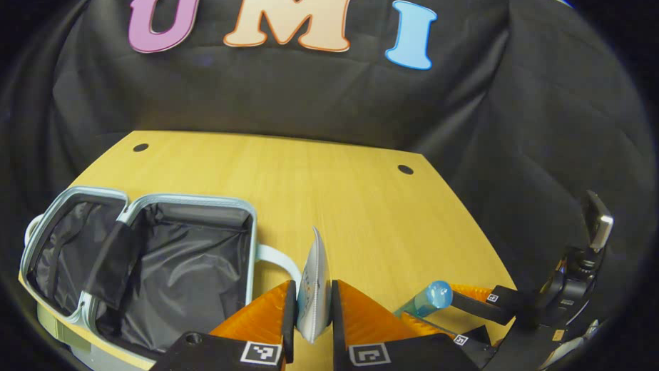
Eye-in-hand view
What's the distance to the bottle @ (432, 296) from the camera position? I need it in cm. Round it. 18 centimeters
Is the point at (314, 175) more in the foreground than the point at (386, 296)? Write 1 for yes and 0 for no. 0
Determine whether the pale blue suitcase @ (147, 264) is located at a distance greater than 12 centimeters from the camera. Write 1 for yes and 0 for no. 1
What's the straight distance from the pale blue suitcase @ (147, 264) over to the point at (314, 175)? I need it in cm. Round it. 42 centimeters
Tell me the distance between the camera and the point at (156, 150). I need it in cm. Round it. 53 centimeters
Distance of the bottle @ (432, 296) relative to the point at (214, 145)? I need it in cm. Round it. 65 centimeters
